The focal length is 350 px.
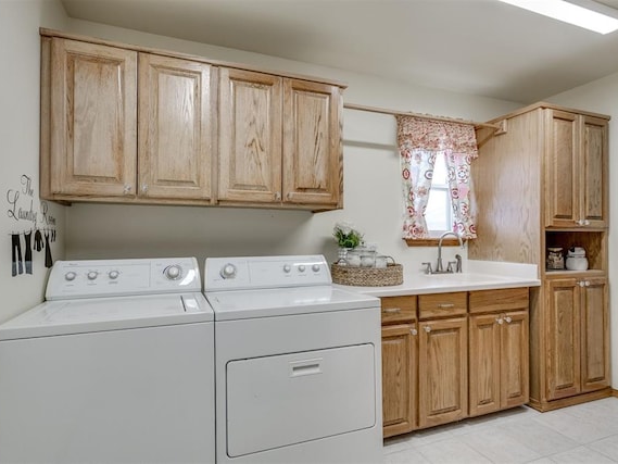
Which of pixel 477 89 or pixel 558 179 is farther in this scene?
pixel 477 89

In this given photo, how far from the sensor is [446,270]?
297 centimetres

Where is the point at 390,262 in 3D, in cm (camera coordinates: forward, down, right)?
(263, 23, 60)

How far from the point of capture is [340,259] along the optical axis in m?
2.43

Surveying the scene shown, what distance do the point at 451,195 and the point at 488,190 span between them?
0.30 meters

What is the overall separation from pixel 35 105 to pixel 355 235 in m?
1.88

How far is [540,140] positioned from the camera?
255 cm

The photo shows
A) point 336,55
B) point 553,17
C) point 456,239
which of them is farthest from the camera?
point 456,239

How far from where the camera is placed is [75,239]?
6.38 ft

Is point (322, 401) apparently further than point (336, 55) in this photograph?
No

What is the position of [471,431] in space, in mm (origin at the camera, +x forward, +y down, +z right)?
(2252, 1263, 1026)

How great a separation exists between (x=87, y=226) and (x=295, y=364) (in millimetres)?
1451

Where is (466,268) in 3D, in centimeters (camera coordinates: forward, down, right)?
(309, 32, 136)

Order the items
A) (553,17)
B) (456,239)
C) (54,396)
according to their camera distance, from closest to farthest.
(54,396), (553,17), (456,239)

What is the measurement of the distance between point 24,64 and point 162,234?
1051mm

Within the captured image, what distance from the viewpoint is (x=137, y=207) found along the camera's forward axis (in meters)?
2.08

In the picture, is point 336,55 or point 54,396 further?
point 336,55

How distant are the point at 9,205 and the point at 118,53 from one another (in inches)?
36.3

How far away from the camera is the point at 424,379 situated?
2144 millimetres

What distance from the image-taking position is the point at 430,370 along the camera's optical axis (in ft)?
7.12

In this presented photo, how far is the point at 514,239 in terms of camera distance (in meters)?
2.73

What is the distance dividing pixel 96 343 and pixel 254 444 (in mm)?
711

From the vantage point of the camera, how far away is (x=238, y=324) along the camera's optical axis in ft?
4.49
